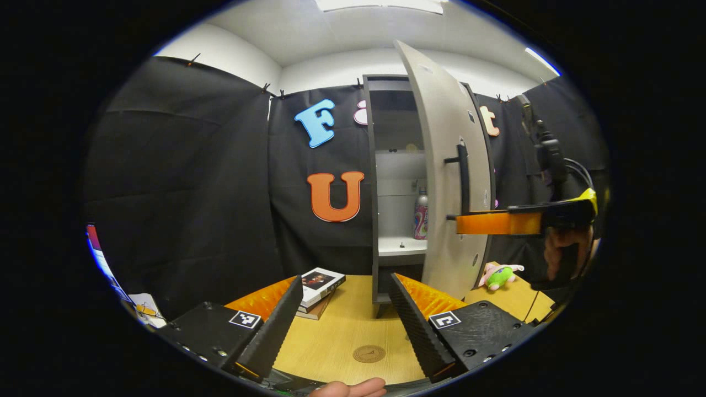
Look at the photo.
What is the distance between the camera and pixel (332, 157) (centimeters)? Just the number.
96.9

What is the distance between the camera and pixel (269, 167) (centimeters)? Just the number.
94.5

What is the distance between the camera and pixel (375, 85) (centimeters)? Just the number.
44.4

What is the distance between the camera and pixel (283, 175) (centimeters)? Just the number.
95.6

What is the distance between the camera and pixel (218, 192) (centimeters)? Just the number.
62.4

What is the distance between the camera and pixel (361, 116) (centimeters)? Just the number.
95.0

